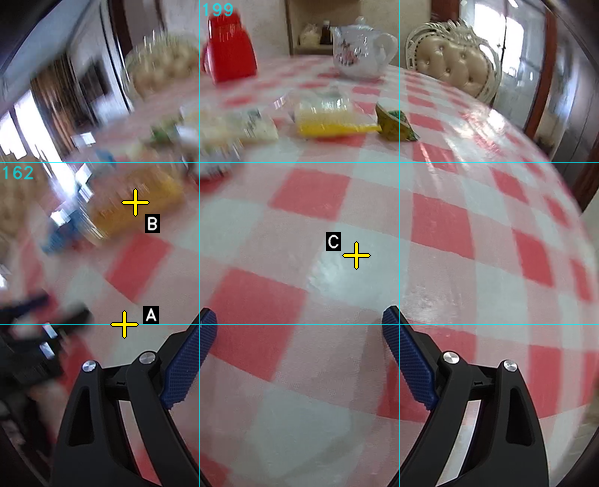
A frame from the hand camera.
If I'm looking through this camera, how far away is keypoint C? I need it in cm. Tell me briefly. The depth is 14.5 centimeters.
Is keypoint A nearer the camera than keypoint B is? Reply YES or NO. YES
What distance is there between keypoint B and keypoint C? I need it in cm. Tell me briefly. Around 17.8 centimeters, point to point.
